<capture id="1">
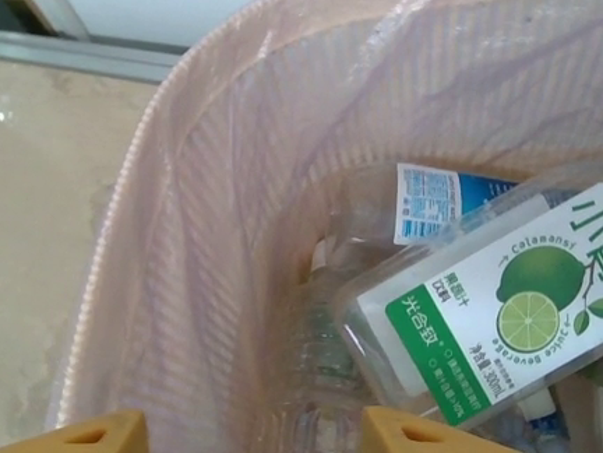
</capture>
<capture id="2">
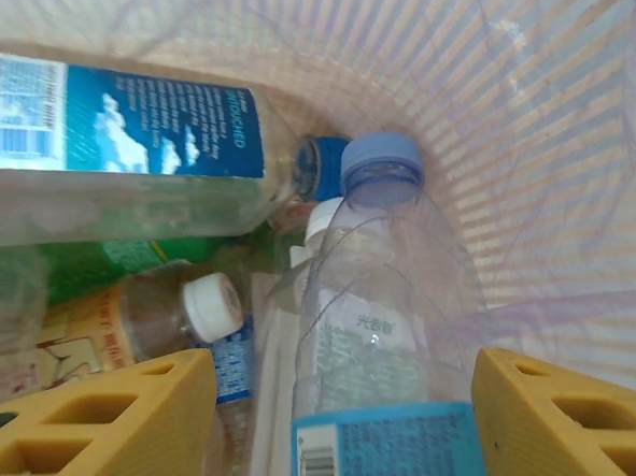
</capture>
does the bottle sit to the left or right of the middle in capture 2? Left.
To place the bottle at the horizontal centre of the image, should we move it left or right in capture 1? Left.
